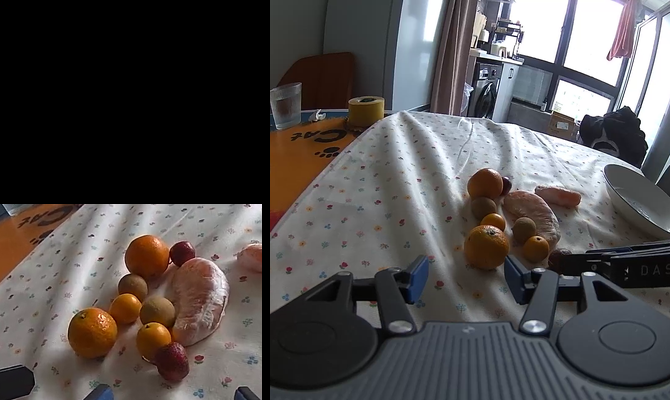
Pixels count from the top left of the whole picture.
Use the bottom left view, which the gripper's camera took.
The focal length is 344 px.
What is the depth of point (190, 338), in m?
0.248
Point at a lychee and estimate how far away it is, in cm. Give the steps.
Position in the image: (172, 361)
Edge pixels: (163, 347), (183, 379)
Size in the image = sqrt((183 - 163)^2 + (379 - 347)^2) = 38 px
Real size ≈ 2.5 cm
Depth = focal length * real size / size in the image = 344 * 2.5 / 38 = 22.6 cm
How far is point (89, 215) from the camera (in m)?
0.471
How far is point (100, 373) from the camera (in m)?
0.257
